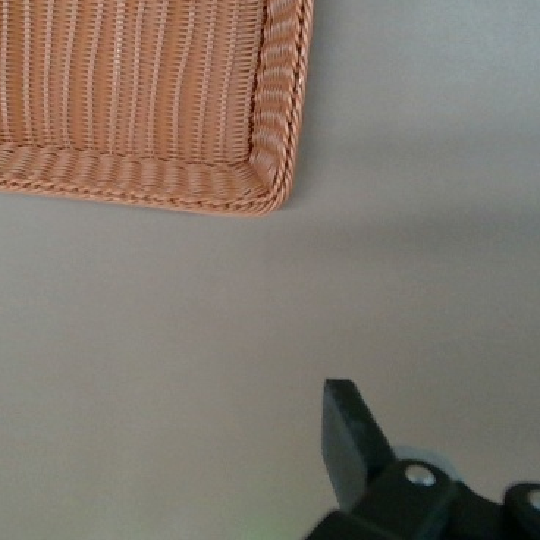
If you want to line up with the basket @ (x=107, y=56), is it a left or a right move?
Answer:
Left.
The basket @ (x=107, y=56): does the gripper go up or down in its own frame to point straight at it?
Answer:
Up.
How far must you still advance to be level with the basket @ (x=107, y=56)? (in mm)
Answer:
397 mm.
